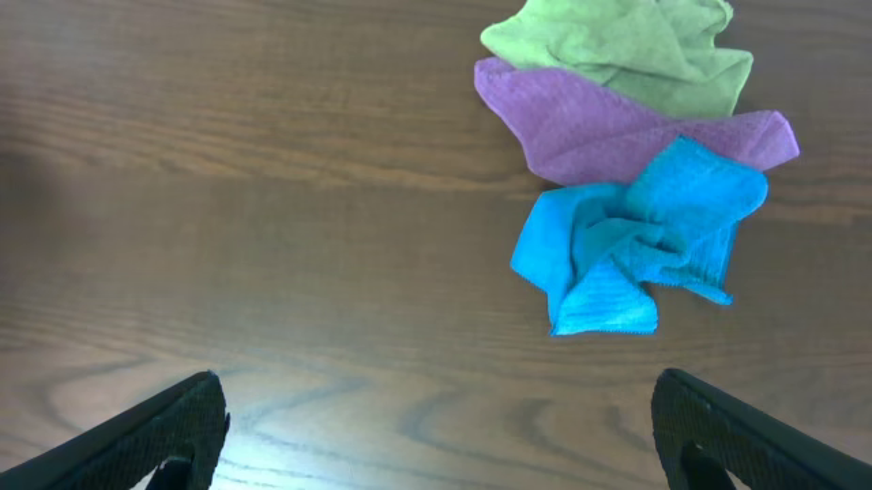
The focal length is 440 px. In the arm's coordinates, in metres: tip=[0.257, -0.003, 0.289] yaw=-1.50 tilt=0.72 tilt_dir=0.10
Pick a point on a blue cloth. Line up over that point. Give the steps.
Blue cloth: pixel (613, 236)
Where the gripper would land: (443, 382)
Gap right in the image ≈ 0.132 m
Gap up in the image ≈ 0.109 m
Image right, in the arm's axes = (cos(yaw), sin(yaw)) = (cos(-1.50), sin(-1.50)) = (0.071, -0.997)
Image up, in the arm's axes = (-sin(yaw), cos(yaw)) = (0.997, 0.071)
Move = gap right × image right + gap up × image up = 0.132 × (0.071, -0.997) + 0.109 × (0.997, 0.071) = (0.118, -0.124) m
New position = tip + move = (0.257, -0.003) + (0.118, -0.124) = (0.375, -0.127) m
Distance to move = √(0.118² + (-0.124)²) = 0.171 m
Lined up already (within 0.02 m)? 0.171 ≥ 0.02, so no
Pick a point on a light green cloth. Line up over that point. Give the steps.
Light green cloth: pixel (634, 42)
Where the gripper would land: (443, 382)
Gap right in the image ≈ 0.176 m
Gap up in the image ≈ 0.297 m
Image right, in the arm's axes = (cos(yaw), sin(yaw)) = (cos(-1.50), sin(-1.50)) = (0.071, -0.997)
Image up, in the arm's axes = (-sin(yaw), cos(yaw)) = (0.997, 0.071)
Move = gap right × image right + gap up × image up = 0.176 × (0.071, -0.997) + 0.297 × (0.997, 0.071) = (0.309, -0.154) m
New position = tip + move = (0.257, -0.003) + (0.309, -0.154) = (0.566, -0.157) m
Distance to move = √(0.309² + (-0.154)²) = 0.345 m
Lined up already (within 0.02 m)? 0.345 ≥ 0.02, so no
